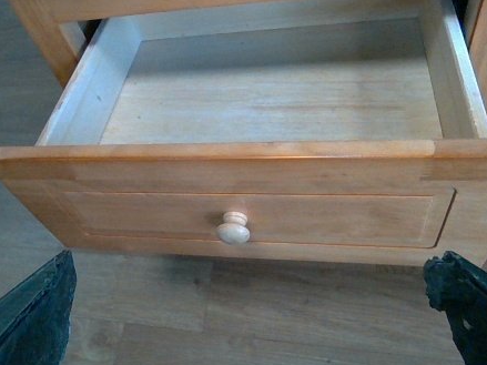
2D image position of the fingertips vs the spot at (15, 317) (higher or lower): higher
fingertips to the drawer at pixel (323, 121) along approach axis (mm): 312
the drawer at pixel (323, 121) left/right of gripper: right
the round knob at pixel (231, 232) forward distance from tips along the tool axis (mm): 176
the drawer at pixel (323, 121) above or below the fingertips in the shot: above
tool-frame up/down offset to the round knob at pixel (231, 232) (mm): 133 down
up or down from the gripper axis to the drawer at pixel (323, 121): down
